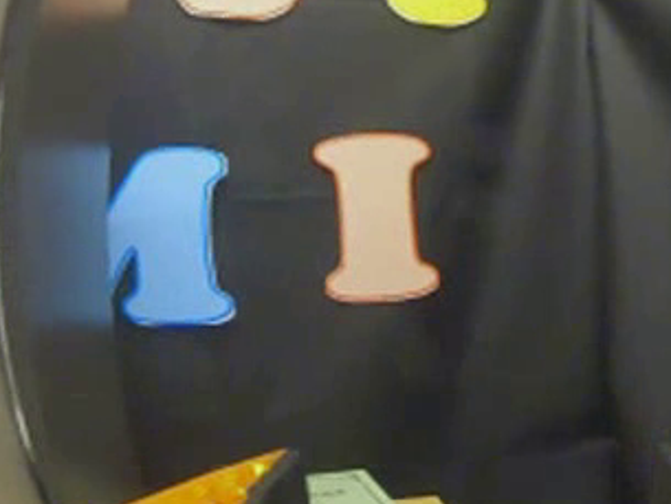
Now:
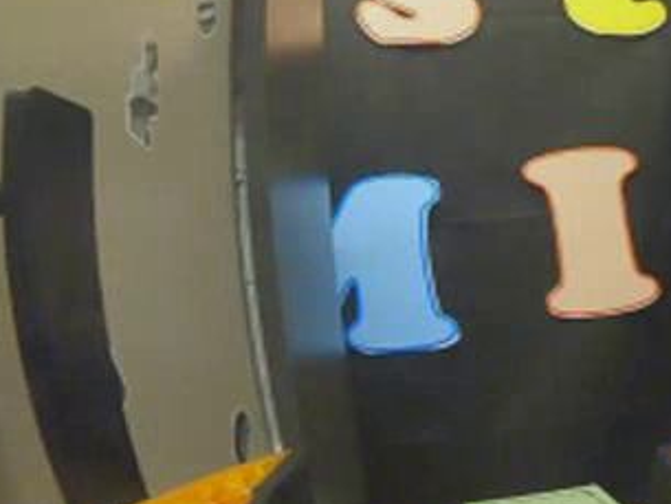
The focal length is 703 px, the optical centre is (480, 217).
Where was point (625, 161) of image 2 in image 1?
[418, 150]
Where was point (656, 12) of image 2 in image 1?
[476, 5]
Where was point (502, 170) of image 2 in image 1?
[295, 150]
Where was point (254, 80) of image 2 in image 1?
[20, 50]
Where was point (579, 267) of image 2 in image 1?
[360, 251]
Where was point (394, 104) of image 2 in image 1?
[195, 77]
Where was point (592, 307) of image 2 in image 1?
[370, 291]
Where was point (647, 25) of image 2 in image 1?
[465, 17]
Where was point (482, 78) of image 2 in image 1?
[289, 57]
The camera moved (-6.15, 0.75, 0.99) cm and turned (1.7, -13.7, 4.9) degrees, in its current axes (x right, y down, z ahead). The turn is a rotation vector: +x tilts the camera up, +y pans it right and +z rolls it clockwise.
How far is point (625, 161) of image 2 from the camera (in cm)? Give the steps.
Same point in image 1: (418, 150)
Lens distortion: too large to triangulate
Depth ~ 97.9 cm
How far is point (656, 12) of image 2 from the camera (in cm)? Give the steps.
Same point in image 1: (476, 5)
Lens distortion: too large to triangulate
Depth ~ 101.5 cm
